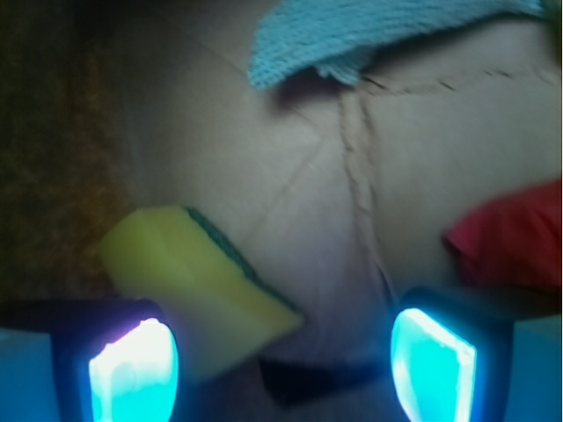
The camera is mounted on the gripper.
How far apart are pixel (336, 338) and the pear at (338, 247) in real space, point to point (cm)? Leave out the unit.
pear not found
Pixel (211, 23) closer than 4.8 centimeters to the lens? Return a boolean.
false
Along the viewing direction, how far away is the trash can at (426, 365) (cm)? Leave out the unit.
trash can not visible
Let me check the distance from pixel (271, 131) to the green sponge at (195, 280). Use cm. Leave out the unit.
5.7
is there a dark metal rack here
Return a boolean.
false
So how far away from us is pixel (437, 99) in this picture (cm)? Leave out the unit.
9.4
